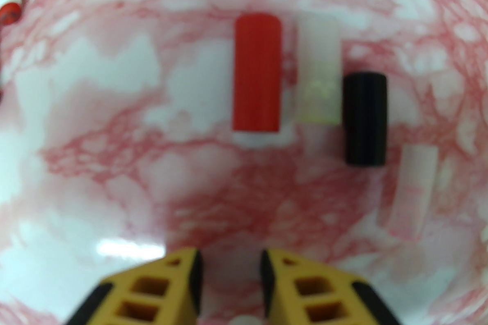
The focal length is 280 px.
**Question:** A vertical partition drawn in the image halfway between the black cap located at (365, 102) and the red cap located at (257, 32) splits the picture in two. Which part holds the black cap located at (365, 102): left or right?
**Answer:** Right

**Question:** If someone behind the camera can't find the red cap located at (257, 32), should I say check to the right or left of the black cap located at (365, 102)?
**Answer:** Left

